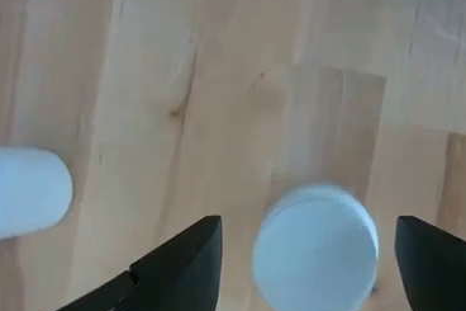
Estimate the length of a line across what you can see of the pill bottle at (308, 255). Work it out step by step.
Real size ≈ 3.6 cm
Edge pixels: (252, 255), (377, 255)
Size in the image = 377 − 252 = 125 px
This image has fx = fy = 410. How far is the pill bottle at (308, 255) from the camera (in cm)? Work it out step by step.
Depth = focal length × real size ÷ size in the image = 410 × 3.6 ÷ 125 = 11.8 cm
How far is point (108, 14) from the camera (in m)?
0.200
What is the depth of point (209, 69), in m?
0.193
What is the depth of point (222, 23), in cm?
19.2
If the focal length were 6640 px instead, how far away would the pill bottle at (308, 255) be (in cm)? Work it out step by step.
Depth = focal length × real size ÷ size in the image = 6640 × 3.6 ÷ 125 = 191.2 cm
